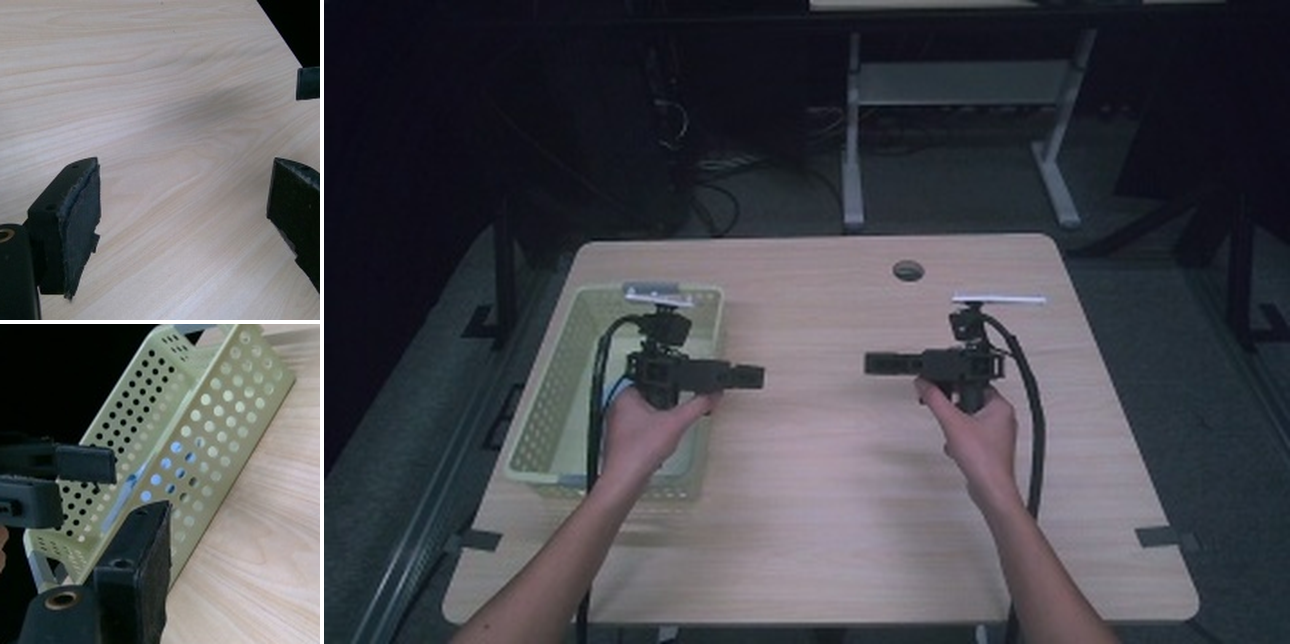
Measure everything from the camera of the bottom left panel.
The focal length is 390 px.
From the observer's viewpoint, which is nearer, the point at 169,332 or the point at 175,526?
the point at 175,526

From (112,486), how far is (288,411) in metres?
0.251

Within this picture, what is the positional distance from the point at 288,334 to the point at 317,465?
192 mm

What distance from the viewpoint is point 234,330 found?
0.304 meters

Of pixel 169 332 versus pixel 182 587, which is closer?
pixel 182 587

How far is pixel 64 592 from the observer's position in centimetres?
7.3

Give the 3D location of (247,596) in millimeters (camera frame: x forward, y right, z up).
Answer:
(267, 62, -79)

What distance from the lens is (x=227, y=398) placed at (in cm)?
32.4

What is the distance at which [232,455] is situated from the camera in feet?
1.099

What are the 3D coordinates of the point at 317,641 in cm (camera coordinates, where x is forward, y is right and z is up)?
(20.9, 8.9, -9.0)

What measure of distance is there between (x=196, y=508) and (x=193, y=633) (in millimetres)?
102

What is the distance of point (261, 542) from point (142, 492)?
98 millimetres

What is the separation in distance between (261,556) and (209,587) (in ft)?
0.175

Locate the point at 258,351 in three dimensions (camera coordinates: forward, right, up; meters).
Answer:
(0.324, 0.083, 0.111)

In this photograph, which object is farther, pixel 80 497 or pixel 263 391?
pixel 80 497

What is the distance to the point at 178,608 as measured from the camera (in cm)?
32.0

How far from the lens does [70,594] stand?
0.236ft

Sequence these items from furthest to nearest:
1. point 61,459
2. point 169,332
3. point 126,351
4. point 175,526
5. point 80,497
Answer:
1. point 126,351
2. point 80,497
3. point 169,332
4. point 175,526
5. point 61,459

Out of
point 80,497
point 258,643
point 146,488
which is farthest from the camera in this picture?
point 80,497

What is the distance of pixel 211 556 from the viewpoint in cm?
32.0

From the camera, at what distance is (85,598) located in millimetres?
71

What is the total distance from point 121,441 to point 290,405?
0.227 m

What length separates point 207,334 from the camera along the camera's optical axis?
0.578 meters
